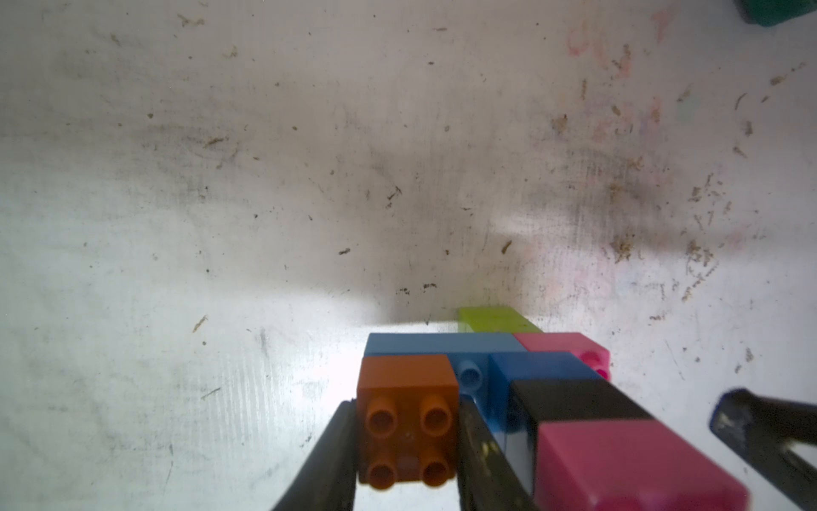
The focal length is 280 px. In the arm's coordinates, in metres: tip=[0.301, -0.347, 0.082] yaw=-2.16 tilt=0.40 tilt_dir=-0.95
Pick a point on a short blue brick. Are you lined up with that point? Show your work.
Short blue brick: pixel (472, 357)
Spot straight below the gripper: (407, 416)
Gap right in the picture ≈ 0.030 m
Gap up in the picture ≈ 0.009 m
Picture right, in the arm's axes = (cos(yaw), sin(yaw)) = (cos(-2.16), sin(-2.16)) = (-0.556, -0.831)
Picture up, in the arm's axes = (-sin(yaw), cos(yaw)) = (0.831, -0.556)
Move = gap right × picture right + gap up × picture up = 0.030 × (-0.556, -0.831) + 0.009 × (0.831, -0.556) = (-0.009, -0.030) m
Target = tip + move = (0.301, -0.347) + (-0.009, -0.030) = (0.292, -0.377) m
Distance to move = √((-0.009)² + (-0.030)²) = 0.031 m
Lined up (within 0.02 m)? 0.031 ≥ 0.02, so no
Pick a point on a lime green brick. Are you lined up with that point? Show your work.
Lime green brick: pixel (483, 320)
Spot straight below the gripper: (407, 416)
Gap right in the picture ≈ 0.050 m
Gap up in the picture ≈ 0.012 m
Picture right, in the arm's axes = (cos(yaw), sin(yaw)) = (cos(-2.16), sin(-2.16)) = (-0.556, -0.831)
Picture up, in the arm's axes = (-sin(yaw), cos(yaw)) = (0.831, -0.556)
Move = gap right × picture right + gap up × picture up = 0.050 × (-0.556, -0.831) + 0.012 × (0.831, -0.556) = (-0.018, -0.048) m
Target = tip + move = (0.301, -0.347) + (-0.018, -0.048) = (0.283, -0.395) m
Distance to move = √((-0.018)² + (-0.048)²) = 0.051 m
Lined up (within 0.02 m)? 0.051 ≥ 0.02, so no
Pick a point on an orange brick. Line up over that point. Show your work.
Orange brick: pixel (407, 386)
Spot straight below the gripper: (407, 416)
Gap right in the picture ≈ -0.001 m
Gap up in the picture ≈ 0.014 m
Picture right, in the arm's axes = (cos(yaw), sin(yaw)) = (cos(-2.16), sin(-2.16)) = (-0.556, -0.831)
Picture up, in the arm's axes = (-sin(yaw), cos(yaw)) = (0.831, -0.556)
Move = gap right × picture right + gap up × picture up = -0.001 × (-0.556, -0.831) + 0.014 × (0.831, -0.556) = (0.012, -0.007) m
Target = tip + move = (0.301, -0.347) + (0.012, -0.007) = (0.313, -0.354) m
Distance to move = √(0.012² + (-0.007)²) = 0.014 m
Lined up to begin with (within 0.02 m)? 0.014 < 0.02, so yes
